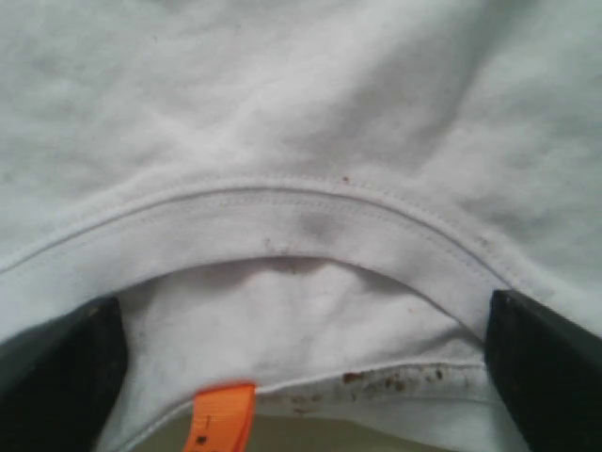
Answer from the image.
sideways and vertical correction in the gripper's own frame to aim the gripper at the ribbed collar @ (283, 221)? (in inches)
Left: 0.2 in, up: 1.0 in.
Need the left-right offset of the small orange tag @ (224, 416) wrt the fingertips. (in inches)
Left: 0.7 in.
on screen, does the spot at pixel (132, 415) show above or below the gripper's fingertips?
Below.
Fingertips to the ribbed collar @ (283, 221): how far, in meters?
About 0.028 m.
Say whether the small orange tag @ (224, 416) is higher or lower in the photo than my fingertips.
Lower.
